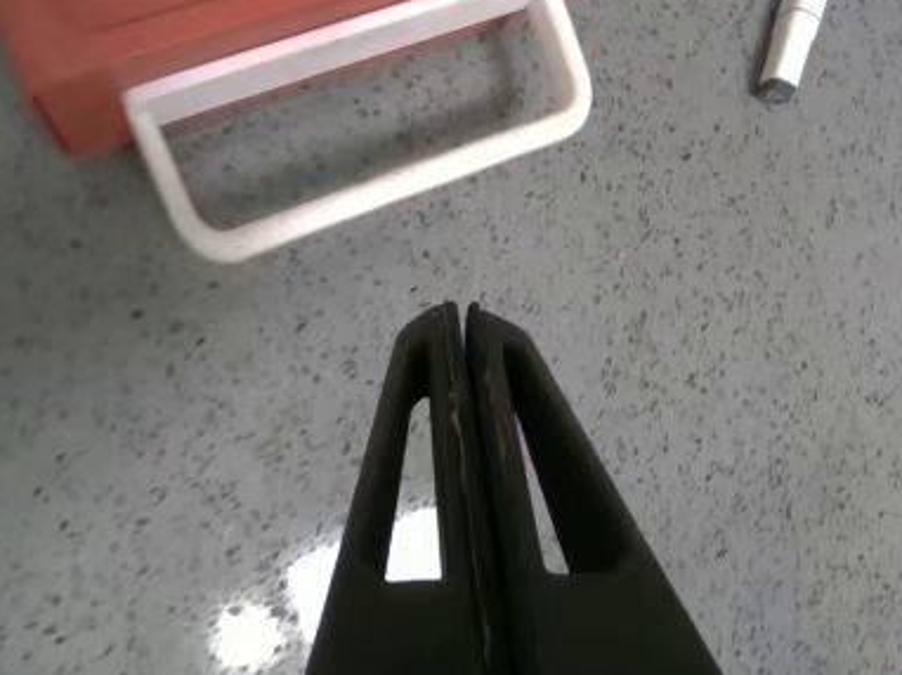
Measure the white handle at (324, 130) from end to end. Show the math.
Real span ≈ 14.7 cm
Edge pixels: (157, 183), (580, 50)
Apparent span = √((580 − 157)² + (183 − 50)²) = 443 px
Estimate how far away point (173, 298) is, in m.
0.268
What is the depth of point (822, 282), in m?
0.341
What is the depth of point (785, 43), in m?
0.317
